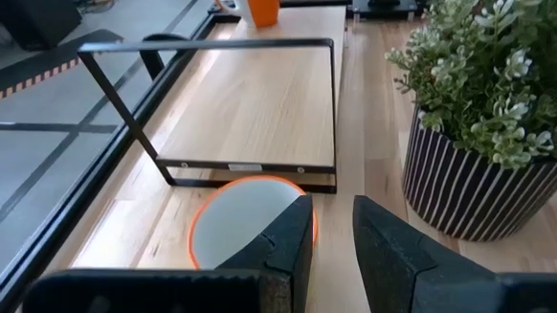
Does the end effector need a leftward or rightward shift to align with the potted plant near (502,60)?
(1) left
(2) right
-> (2)
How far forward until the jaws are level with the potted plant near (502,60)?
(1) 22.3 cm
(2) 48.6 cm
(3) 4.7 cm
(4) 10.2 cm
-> (4)
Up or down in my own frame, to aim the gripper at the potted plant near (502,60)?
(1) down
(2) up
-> (2)
